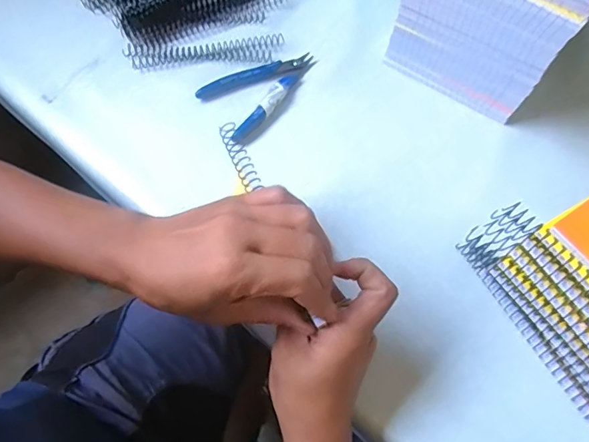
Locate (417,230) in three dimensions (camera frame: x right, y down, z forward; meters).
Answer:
(0.102, 0.007, 0.381)

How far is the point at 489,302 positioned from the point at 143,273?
257 mm

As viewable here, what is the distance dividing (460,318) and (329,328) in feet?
0.432

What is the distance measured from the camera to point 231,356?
501 mm

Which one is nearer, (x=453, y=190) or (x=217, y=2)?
(x=453, y=190)

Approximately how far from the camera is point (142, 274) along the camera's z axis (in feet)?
0.798

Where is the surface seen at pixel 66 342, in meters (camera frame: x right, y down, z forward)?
(-0.242, 0.129, 0.458)

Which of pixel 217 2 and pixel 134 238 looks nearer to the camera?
pixel 134 238

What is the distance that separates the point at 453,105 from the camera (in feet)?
1.445

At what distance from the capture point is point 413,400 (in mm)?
320

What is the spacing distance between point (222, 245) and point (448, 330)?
201 mm

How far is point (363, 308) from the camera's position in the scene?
26.9 cm

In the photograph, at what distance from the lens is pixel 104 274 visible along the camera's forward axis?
25.4 centimetres

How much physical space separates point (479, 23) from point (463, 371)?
27.1 cm

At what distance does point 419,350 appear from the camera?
1.108 feet

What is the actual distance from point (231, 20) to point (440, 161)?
10.53 inches

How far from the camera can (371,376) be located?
1.070 feet

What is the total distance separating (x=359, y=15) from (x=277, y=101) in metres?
0.150

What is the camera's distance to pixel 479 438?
0.314 m

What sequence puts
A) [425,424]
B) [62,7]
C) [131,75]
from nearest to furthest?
[425,424]
[131,75]
[62,7]

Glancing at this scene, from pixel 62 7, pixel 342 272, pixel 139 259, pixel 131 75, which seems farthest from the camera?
pixel 62 7

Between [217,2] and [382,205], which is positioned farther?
[217,2]

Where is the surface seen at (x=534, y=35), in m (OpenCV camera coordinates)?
(0.179, -0.138, 0.350)
